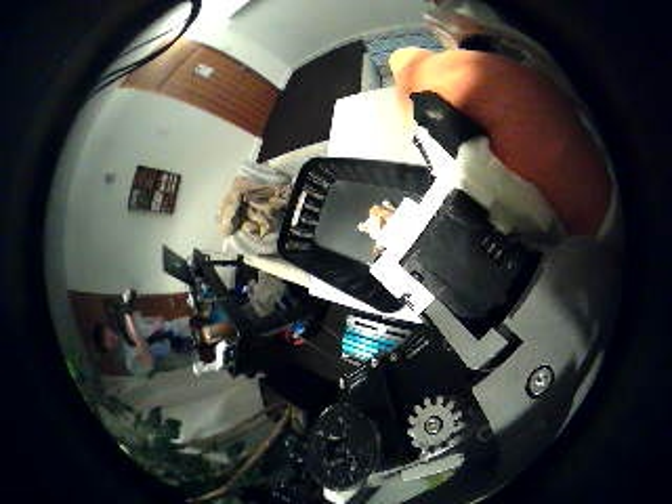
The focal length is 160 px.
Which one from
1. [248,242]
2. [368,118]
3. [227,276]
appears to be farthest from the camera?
[227,276]

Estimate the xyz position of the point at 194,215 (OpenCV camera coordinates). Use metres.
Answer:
(-1.935, -0.457, 1.737)

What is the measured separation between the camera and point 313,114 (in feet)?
5.435

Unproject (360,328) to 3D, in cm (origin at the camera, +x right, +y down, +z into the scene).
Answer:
(9.0, 26.4, 47.8)

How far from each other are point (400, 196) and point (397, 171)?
0.107m

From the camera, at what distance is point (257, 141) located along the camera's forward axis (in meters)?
2.265

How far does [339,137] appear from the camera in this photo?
1.704 feet

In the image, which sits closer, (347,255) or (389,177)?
(389,177)

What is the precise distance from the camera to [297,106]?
6.156 ft

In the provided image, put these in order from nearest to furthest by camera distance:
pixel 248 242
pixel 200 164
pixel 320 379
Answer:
1. pixel 248 242
2. pixel 320 379
3. pixel 200 164

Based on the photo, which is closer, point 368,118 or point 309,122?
point 368,118

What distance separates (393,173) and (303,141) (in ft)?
6.074

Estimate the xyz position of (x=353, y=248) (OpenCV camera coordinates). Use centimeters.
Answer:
(6.3, 0.3, 46.5)

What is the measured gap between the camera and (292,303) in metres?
1.125

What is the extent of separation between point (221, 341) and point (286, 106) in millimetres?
3203

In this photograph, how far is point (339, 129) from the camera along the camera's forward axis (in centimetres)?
52.2

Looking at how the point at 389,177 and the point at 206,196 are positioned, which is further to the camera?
the point at 206,196

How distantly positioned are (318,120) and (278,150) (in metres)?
0.738

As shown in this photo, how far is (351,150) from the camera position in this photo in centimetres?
49.0

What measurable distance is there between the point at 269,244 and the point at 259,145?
2.340 m

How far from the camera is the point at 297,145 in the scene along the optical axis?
1.760m

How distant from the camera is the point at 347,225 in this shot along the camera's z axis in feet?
1.571

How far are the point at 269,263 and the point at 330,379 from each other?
1255 mm
